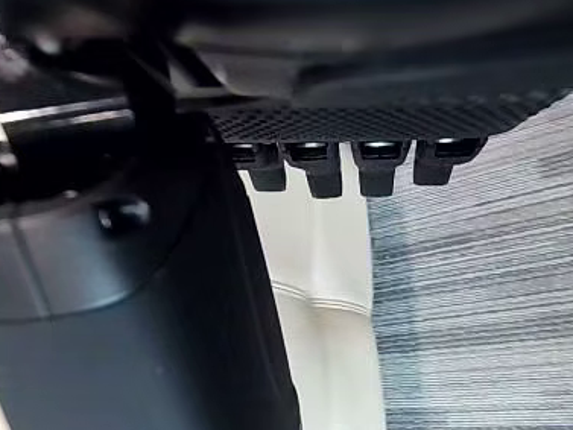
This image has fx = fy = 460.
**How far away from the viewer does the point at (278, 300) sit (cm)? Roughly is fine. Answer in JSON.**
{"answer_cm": 42}

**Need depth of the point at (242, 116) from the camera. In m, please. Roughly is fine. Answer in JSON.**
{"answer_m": 0.07}

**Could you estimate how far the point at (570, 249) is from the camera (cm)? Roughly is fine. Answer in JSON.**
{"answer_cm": 52}

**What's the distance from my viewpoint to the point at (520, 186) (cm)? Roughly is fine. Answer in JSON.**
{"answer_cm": 57}

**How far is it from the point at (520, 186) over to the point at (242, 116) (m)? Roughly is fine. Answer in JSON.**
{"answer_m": 0.59}

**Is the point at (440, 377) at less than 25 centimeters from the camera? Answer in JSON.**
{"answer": false}

